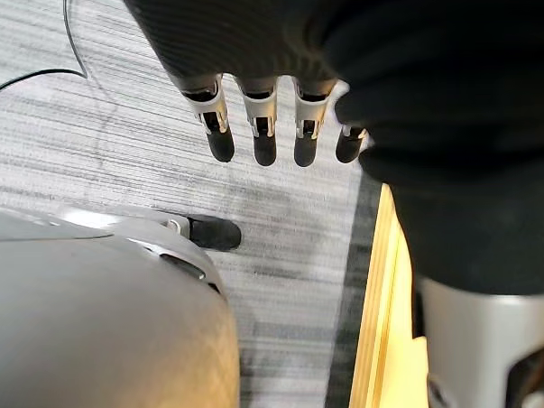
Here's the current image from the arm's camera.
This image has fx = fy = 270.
Operator: I want to know how far the surface at 182,28 is from the camera.
1. 4.2 centimetres
2. 18.8 centimetres
3. 11.4 centimetres
4. 6.9 centimetres
Robot: 4
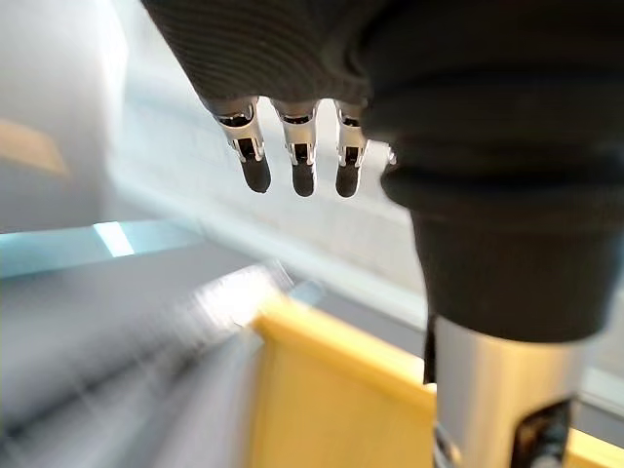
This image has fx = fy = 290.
Operator: I want to know how far the surface at 451,322 is from the camera.
1. 23.1 centimetres
2. 12.0 centimetres
3. 6.3 centimetres
Robot: 3
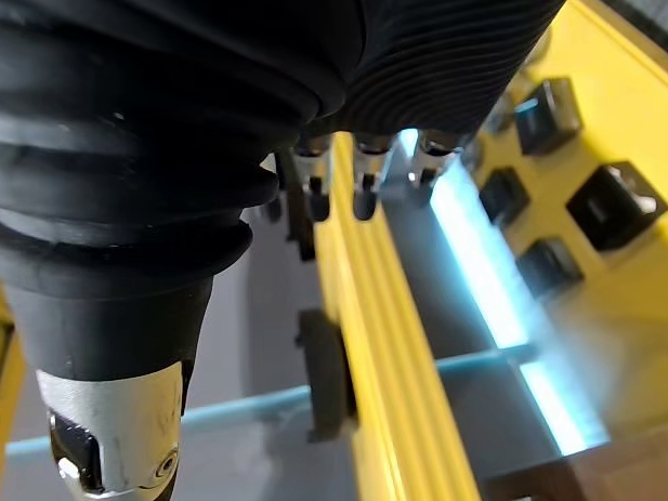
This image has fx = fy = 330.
Operator: I want to know how far the surface at 592,451 is from the camera.
1. 74.3 centimetres
2. 307.6 centimetres
3. 36.5 centimetres
4. 151.1 centimetres
Robot: 3
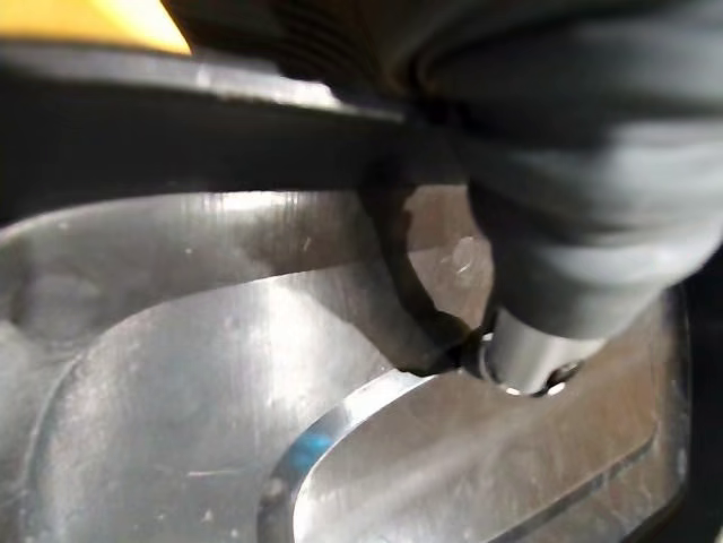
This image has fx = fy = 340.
Operator: I want to know how far the surface at 188,411 is from the camera.
1. 3.8 centimetres
2. 8.0 centimetres
Robot: 2
